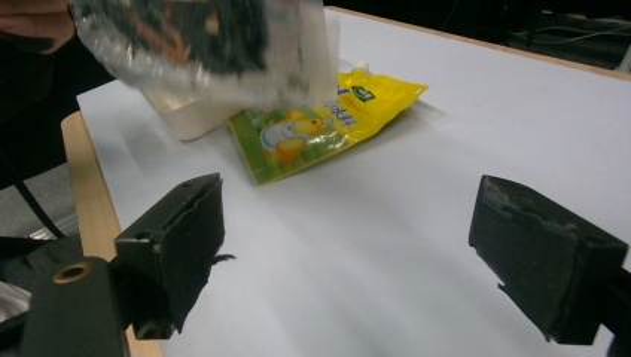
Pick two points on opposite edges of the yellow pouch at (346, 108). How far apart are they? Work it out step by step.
True span ≈ 19.5 cm
Opposite edges: (245, 152), (406, 83)
Span in the image = √((406 − 245)² + (152 − 83)²) = 175 px
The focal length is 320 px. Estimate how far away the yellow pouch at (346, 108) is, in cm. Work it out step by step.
Distance = focal length × true span / span in the image = 320 × 19.5 / 175 = 35.7 cm
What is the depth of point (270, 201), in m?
0.297
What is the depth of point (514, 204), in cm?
7.7
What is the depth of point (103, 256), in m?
0.297
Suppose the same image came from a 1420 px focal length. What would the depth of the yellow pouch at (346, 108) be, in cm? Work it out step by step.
Distance = focal length × true span / span in the image = 1420 × 19.5 / 175 = 158.2 cm
